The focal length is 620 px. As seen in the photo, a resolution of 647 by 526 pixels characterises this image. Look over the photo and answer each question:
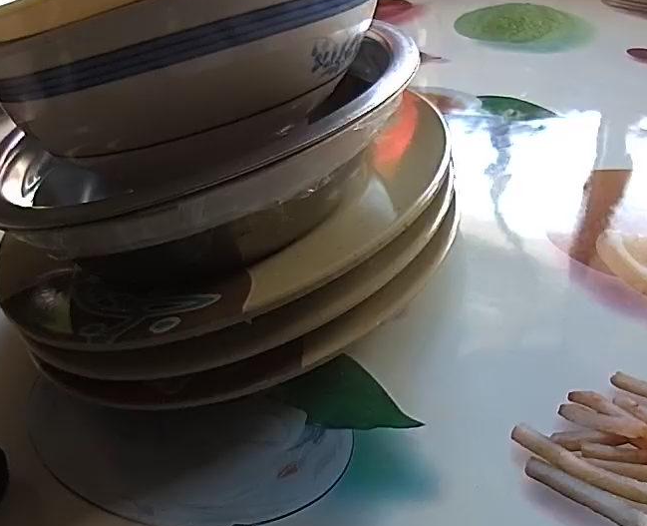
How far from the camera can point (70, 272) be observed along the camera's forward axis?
0.162 metres

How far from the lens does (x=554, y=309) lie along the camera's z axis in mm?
157

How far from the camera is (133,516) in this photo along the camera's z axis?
0.442ft

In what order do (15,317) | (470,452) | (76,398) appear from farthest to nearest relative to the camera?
(76,398) > (15,317) > (470,452)

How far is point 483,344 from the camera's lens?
0.153 metres

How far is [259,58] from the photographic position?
12.3cm

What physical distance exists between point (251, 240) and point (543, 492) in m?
0.087

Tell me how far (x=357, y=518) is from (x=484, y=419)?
38 millimetres

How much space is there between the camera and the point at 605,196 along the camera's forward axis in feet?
0.636

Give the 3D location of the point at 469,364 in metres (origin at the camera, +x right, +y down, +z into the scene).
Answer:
(0.036, 0.025, 0.148)

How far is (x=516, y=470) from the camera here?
0.122m

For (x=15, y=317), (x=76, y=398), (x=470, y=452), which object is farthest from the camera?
(x=76, y=398)

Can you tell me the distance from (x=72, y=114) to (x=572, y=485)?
13.4 centimetres

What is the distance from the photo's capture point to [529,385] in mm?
139

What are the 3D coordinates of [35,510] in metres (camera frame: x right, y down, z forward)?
(-0.081, 0.060, 0.142)

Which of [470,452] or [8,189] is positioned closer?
[470,452]

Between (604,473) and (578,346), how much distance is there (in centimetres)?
3.9

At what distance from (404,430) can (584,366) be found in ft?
0.157

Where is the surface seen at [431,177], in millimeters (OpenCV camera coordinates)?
(27, -23, 157)

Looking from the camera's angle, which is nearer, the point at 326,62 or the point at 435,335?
the point at 326,62

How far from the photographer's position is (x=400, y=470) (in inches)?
5.08

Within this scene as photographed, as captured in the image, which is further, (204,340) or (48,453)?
(48,453)

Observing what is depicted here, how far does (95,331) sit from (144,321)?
1.3 cm
